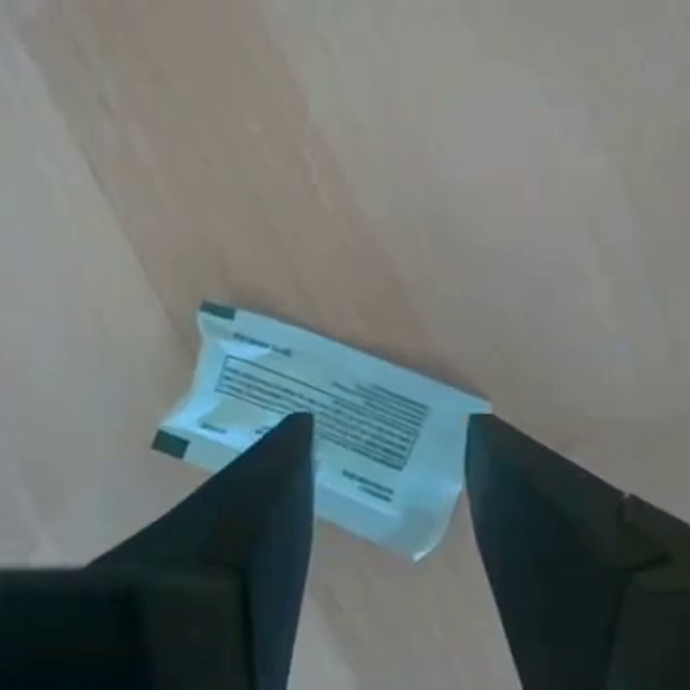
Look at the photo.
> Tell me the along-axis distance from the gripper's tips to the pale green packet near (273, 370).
1.8 cm
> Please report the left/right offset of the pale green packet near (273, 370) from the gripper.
Left 2.4 cm
